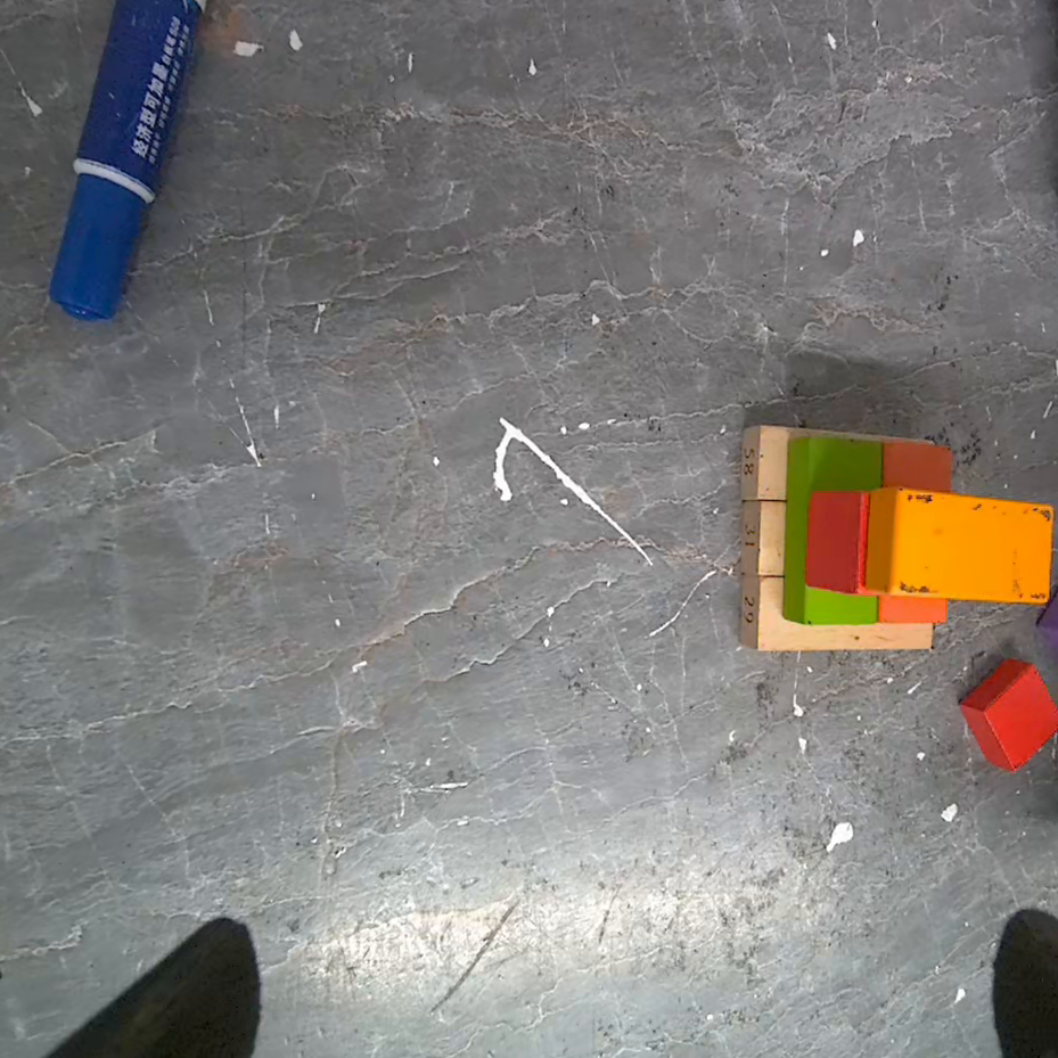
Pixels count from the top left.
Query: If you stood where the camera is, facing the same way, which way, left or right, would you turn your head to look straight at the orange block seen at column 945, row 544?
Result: Right
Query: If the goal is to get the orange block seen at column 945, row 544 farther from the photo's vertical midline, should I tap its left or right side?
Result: Left
